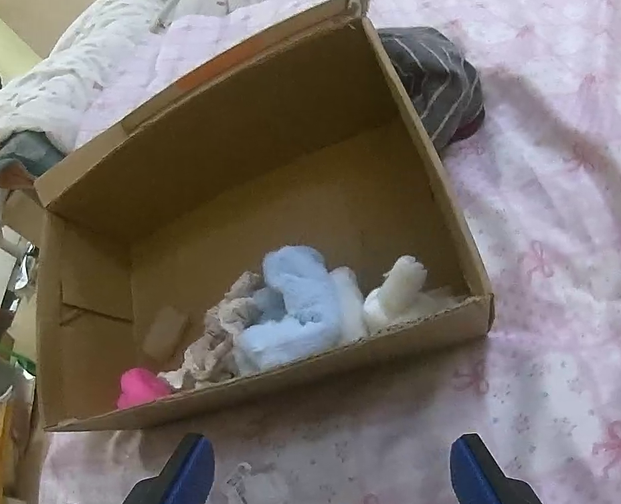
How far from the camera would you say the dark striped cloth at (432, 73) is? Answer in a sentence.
The dark striped cloth at (432, 73) sits 28.2 cm from the camera.
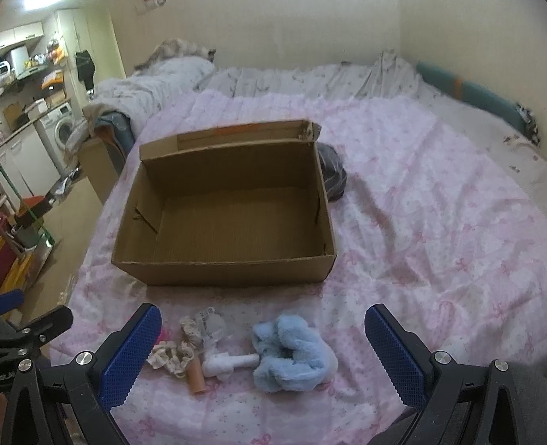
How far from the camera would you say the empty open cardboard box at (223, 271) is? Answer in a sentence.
The empty open cardboard box at (223, 271) sits 28.0 cm from the camera.
